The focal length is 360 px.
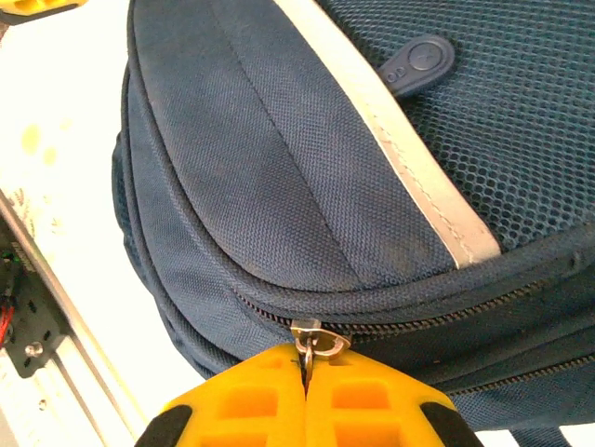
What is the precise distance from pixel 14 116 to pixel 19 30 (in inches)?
4.19

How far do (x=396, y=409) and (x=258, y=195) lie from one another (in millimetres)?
55

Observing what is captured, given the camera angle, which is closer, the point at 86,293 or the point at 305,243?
the point at 305,243

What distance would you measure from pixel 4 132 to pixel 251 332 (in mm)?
468

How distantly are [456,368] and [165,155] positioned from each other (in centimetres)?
10.0

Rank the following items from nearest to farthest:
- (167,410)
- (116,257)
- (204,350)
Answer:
(167,410) < (204,350) < (116,257)

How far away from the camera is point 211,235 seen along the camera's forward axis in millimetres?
90

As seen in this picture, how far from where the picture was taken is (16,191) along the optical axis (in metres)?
0.388

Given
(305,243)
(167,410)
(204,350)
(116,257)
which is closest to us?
(167,410)

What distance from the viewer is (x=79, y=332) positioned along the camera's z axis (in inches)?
12.90

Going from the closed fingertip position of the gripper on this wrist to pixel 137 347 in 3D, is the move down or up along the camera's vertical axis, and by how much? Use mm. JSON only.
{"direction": "down", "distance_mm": 68}

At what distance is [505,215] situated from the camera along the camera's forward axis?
7.8 centimetres

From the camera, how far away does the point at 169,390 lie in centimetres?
28.4

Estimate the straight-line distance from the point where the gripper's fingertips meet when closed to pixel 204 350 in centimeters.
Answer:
3.6

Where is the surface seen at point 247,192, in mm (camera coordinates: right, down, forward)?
(-13, -8, 91)

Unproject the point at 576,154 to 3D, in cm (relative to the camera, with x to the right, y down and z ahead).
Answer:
(6.1, -1.5, 7.9)

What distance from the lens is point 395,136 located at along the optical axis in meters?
0.085

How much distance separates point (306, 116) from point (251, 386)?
0.210ft

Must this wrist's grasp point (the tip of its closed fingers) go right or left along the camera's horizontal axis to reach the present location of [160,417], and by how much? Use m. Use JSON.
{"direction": "left", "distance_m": 0.024}

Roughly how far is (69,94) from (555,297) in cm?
44.3

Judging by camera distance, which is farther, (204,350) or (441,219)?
(204,350)

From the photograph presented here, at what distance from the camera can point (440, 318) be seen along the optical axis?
79mm

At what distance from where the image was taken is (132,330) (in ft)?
0.999

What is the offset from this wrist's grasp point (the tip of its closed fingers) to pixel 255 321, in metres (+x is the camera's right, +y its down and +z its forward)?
(-0.013, -0.010, 0.001)

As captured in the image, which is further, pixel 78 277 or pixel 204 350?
pixel 78 277

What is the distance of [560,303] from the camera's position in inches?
3.32

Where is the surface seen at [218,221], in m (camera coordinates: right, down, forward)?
(-0.020, -0.001, 0.090)
